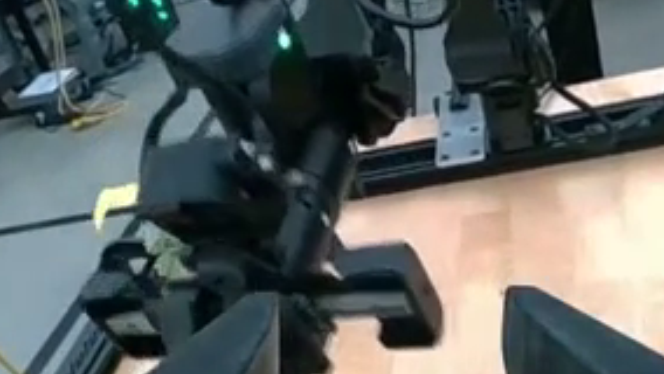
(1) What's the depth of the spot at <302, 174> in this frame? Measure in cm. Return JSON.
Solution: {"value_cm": 38.6}
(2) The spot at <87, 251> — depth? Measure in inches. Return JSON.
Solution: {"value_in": 115.1}
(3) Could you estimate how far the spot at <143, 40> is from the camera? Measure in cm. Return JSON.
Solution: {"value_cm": 534.4}
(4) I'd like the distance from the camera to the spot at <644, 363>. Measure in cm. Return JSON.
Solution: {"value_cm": 7.9}
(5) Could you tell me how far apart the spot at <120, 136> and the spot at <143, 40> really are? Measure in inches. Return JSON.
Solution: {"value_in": 61.4}
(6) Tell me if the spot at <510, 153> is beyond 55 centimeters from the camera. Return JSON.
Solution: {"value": true}
